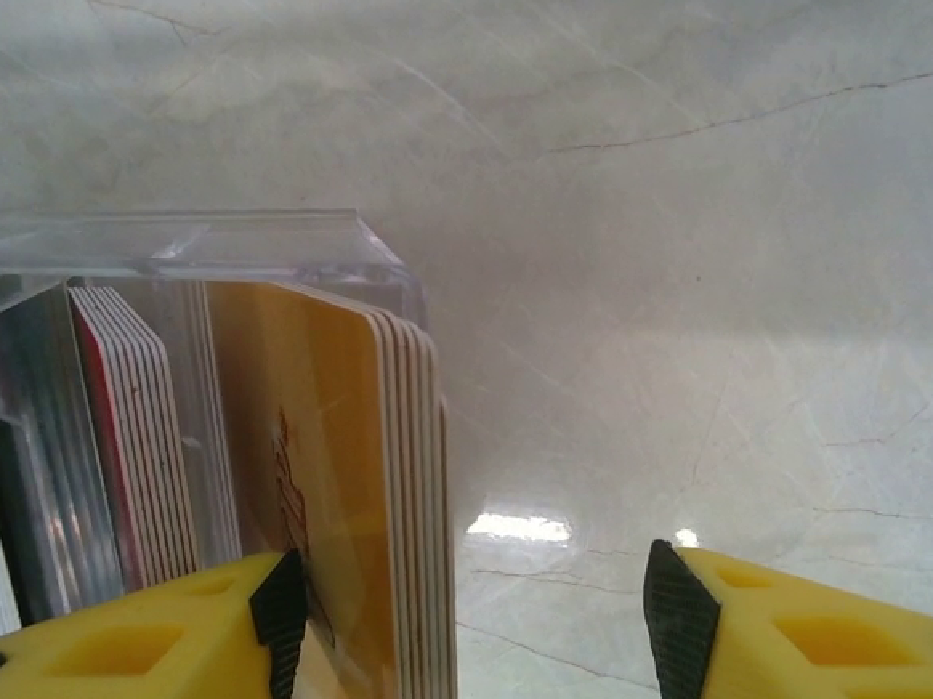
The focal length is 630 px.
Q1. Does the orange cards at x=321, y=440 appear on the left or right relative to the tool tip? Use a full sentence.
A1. The lateral correction needed for the orange cards at x=321, y=440 is to the left.

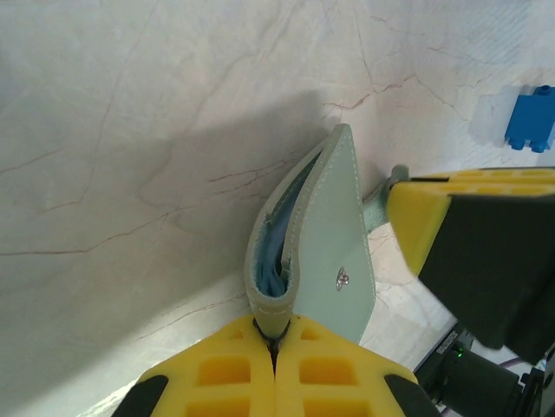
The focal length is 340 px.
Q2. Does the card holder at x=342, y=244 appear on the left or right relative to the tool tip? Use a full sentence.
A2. The lateral correction needed for the card holder at x=342, y=244 is to the right.

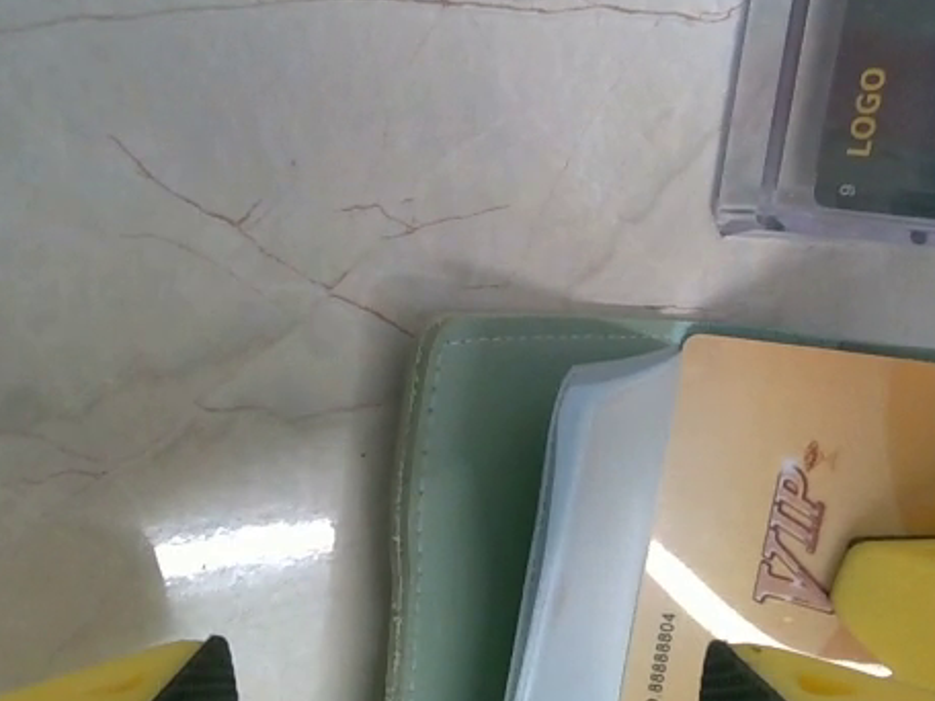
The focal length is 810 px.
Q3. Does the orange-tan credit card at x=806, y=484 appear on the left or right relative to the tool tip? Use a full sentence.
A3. The lateral correction needed for the orange-tan credit card at x=806, y=484 is to the right.

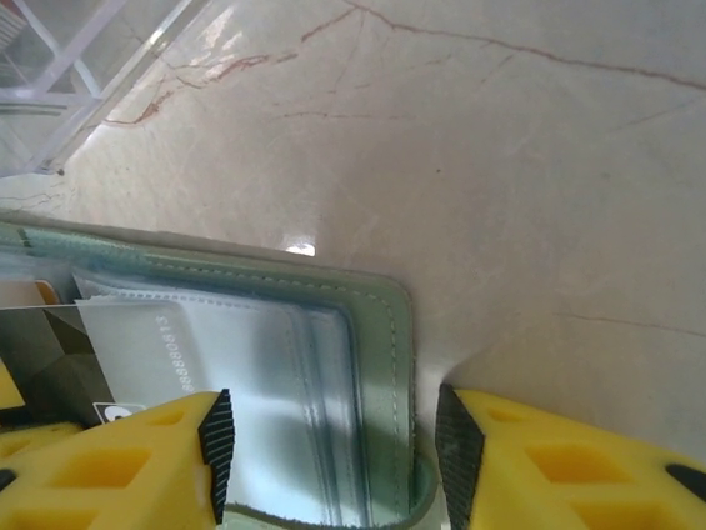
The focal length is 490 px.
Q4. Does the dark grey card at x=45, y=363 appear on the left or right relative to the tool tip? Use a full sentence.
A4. The lateral correction needed for the dark grey card at x=45, y=363 is to the left.

